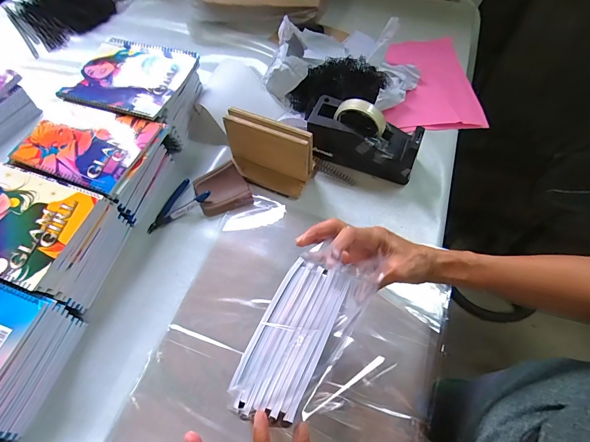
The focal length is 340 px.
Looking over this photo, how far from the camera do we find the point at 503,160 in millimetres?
1313

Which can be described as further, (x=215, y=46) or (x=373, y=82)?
(x=215, y=46)

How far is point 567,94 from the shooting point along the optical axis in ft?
3.462

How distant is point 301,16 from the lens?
83.6 cm

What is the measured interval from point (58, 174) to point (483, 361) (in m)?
1.434

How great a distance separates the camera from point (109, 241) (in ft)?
1.805

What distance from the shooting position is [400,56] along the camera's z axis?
0.786 meters

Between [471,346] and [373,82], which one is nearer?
[373,82]

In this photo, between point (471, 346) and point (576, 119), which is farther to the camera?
point (471, 346)

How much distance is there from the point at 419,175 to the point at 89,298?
0.609m

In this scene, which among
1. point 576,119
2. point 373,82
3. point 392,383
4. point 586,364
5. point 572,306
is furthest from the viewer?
point 576,119

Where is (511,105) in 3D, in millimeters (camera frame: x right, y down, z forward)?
(711, -381, 1115)

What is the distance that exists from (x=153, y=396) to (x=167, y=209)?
302 mm

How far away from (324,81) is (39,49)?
760 millimetres

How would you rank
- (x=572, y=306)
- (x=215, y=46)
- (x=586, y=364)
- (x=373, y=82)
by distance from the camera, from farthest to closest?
(x=215, y=46) > (x=373, y=82) > (x=586, y=364) > (x=572, y=306)

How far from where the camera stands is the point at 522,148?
4.114 feet

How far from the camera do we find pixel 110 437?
45.5cm

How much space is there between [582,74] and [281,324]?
3.905 feet

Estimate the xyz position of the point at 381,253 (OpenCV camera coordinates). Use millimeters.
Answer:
(94, 36, 368)

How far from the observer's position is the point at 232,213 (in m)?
0.623

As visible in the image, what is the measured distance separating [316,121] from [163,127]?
263 millimetres

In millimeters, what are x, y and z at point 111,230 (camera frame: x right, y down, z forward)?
(-297, 15, 551)

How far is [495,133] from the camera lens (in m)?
1.232
